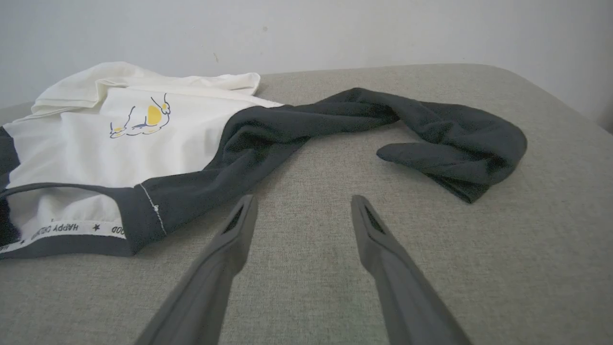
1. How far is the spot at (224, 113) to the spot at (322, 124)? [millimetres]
93 mm
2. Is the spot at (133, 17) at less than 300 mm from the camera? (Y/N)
N
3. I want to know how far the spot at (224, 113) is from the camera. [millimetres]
223 mm
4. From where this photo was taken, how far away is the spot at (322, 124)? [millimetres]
214 mm
